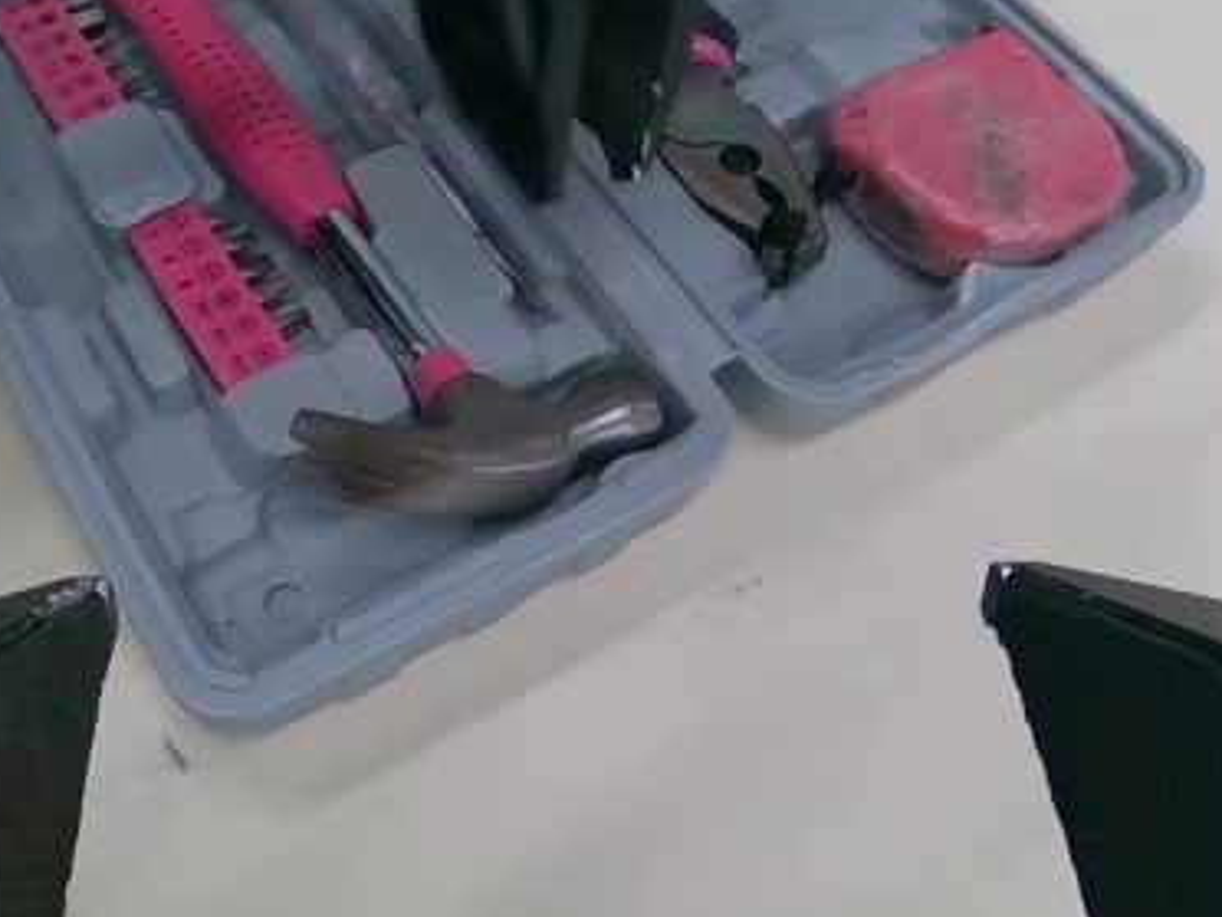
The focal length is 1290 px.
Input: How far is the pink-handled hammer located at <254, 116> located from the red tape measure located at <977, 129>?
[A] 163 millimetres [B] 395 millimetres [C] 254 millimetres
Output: A
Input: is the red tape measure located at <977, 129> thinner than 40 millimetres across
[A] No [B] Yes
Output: A
